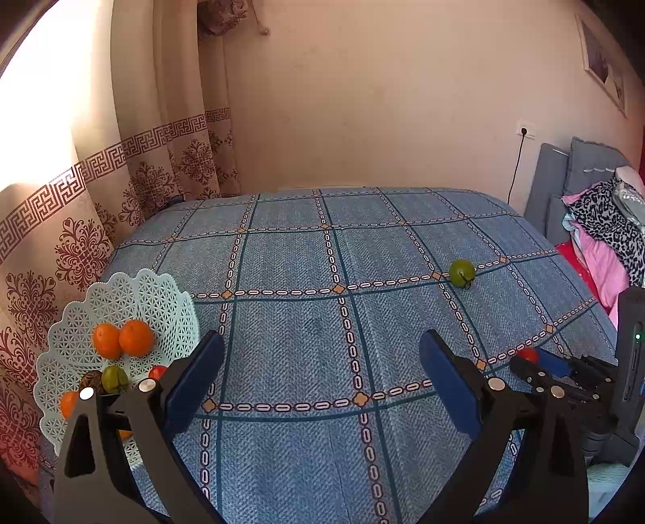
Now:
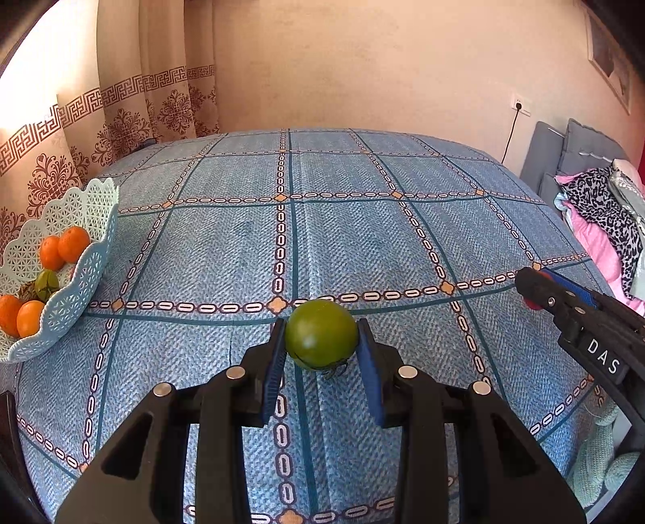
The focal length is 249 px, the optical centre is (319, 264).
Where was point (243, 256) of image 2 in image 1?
[321, 355]
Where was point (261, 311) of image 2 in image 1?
[349, 405]
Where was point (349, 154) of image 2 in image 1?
[387, 227]
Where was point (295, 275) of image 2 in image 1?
[369, 371]
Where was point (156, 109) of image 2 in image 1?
[177, 159]
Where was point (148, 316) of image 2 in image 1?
[248, 417]
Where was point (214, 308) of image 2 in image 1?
[308, 407]
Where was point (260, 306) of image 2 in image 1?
[347, 402]
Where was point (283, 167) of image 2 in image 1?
[332, 249]
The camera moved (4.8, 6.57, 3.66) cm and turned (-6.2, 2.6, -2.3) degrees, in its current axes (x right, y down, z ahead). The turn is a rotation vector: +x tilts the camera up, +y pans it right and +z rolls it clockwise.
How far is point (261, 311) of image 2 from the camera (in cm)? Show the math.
Match in image 1: (349, 405)
Lens distortion: too large to triangulate
Depth ≈ 15.2 cm
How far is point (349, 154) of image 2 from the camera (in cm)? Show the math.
Match in image 1: (387, 227)
Lens distortion: too large to triangulate
Depth ≈ 33.5 cm
